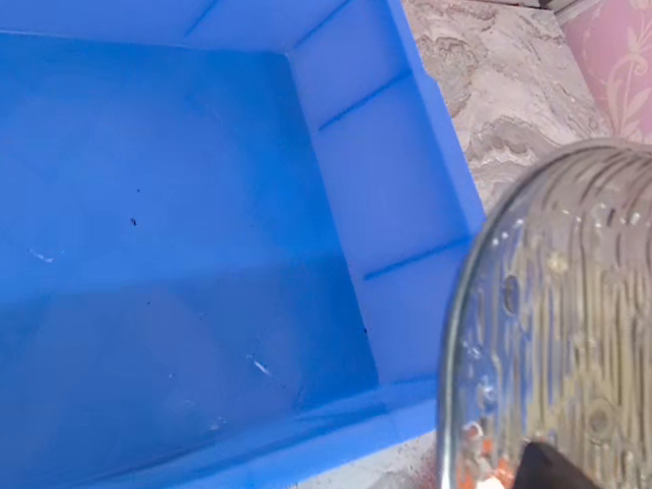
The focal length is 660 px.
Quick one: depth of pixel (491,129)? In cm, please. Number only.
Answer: 61.2
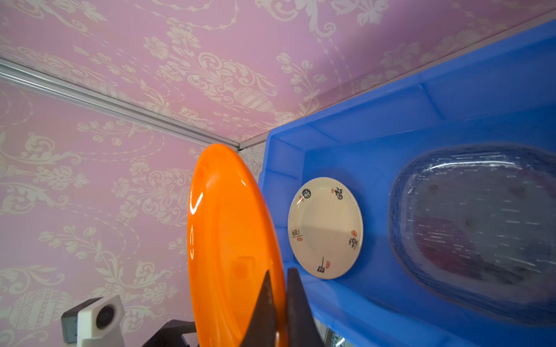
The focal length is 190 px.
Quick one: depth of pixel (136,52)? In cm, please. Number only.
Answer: 35.7
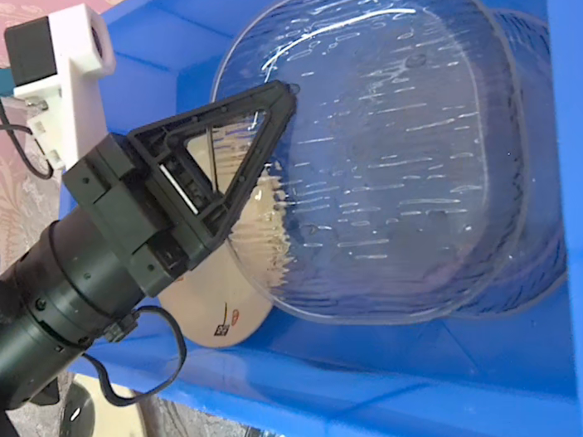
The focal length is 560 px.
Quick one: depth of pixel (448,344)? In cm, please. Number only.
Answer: 30.8
